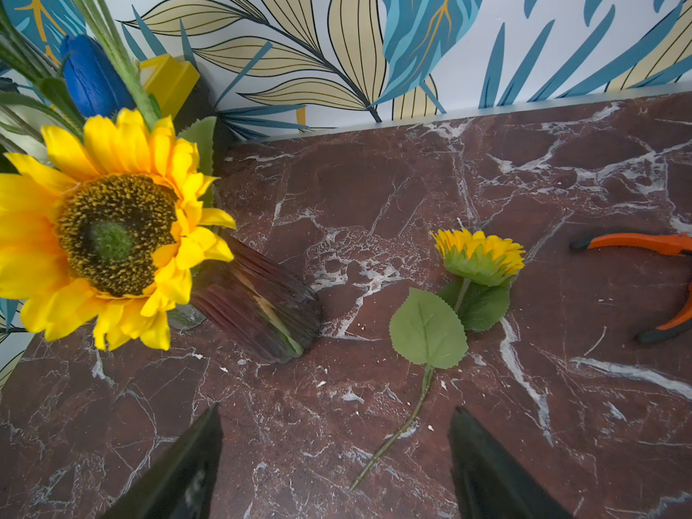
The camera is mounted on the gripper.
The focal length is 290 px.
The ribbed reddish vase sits 26.9 cm from the camera.
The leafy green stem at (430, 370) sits 30.4 cm from the camera.
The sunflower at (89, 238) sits 13.1 cm from the camera.
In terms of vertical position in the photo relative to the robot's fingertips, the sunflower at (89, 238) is further up.
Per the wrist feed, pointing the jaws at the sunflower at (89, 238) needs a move up.
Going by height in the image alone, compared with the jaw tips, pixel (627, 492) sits lower.
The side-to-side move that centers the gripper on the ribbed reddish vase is 7.6 cm left.
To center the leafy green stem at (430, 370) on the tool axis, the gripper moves 10.1 cm right and 14.7 cm down.
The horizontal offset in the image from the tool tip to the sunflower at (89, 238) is 11.0 cm left.
